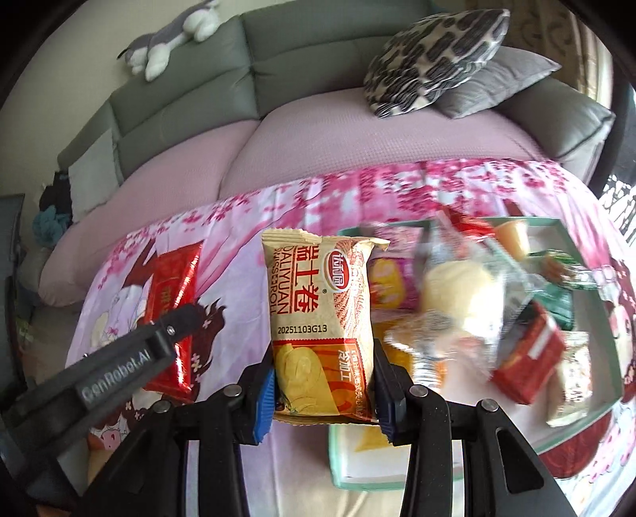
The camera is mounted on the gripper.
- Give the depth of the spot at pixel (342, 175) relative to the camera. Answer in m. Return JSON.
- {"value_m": 0.352}
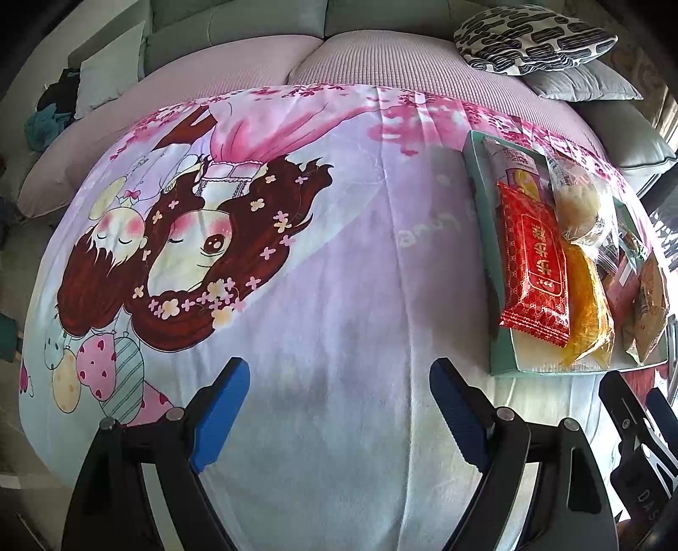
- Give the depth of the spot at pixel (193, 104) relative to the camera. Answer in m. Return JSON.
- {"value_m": 0.296}
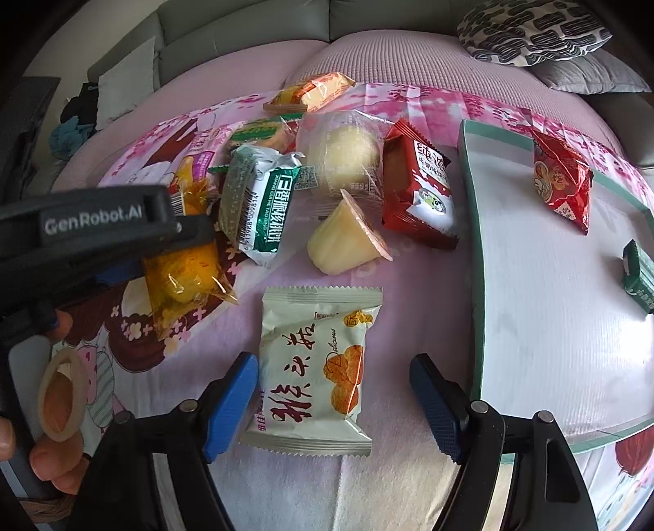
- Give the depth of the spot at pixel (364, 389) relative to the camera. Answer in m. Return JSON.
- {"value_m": 0.121}
